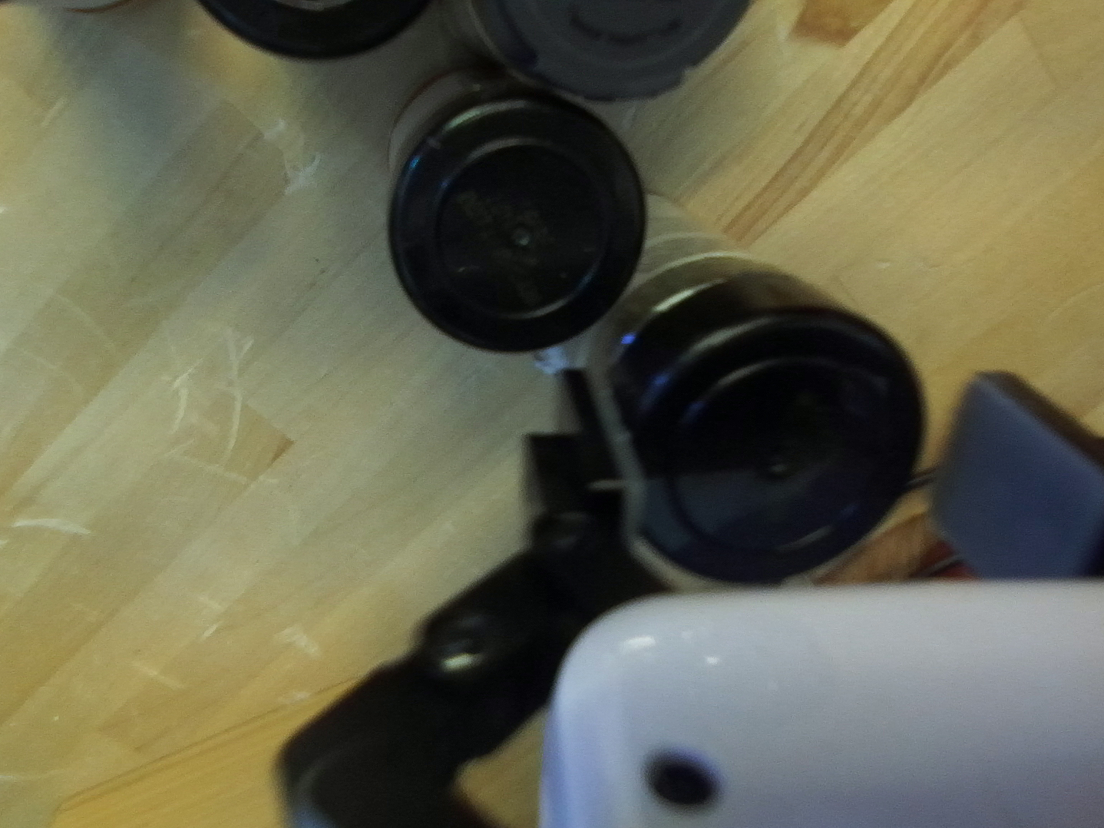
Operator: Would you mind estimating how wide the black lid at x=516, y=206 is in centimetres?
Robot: 4.4 centimeters.
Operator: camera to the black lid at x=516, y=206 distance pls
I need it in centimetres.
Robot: 13.4 centimeters.
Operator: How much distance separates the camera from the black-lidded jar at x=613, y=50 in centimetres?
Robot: 12.0 centimeters.
